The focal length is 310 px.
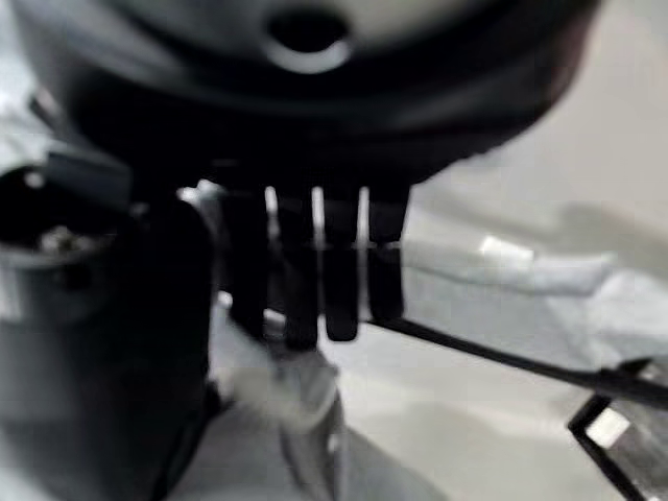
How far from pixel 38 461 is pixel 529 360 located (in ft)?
0.574

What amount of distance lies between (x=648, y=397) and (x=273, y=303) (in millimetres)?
231

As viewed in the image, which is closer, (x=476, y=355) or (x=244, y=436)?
(x=244, y=436)

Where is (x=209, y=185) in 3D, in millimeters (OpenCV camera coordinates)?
(-31, -19, 79)

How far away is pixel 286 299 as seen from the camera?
84 mm

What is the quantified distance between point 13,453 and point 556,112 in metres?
0.520

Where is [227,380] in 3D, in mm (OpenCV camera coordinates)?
(-25, 28, 75)

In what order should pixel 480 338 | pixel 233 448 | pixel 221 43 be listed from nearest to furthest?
pixel 221 43
pixel 233 448
pixel 480 338

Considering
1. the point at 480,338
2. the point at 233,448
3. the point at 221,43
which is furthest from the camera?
the point at 480,338

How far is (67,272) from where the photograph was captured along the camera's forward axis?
46mm

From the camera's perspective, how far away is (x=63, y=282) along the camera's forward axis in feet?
0.151

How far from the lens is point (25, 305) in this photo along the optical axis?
4.5 centimetres

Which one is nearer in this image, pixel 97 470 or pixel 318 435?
pixel 97 470

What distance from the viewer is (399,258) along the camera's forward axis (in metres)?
0.089

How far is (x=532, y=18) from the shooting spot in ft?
0.162

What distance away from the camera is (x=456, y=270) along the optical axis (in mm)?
157

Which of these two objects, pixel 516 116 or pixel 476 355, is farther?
pixel 476 355

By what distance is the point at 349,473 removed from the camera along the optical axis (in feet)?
0.337

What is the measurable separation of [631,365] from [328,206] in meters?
0.190

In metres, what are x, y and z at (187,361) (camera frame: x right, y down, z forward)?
(-0.030, 0.020, 0.064)

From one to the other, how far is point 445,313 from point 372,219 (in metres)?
0.094

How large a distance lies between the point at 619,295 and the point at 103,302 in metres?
0.177

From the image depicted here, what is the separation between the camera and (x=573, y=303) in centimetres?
13.5
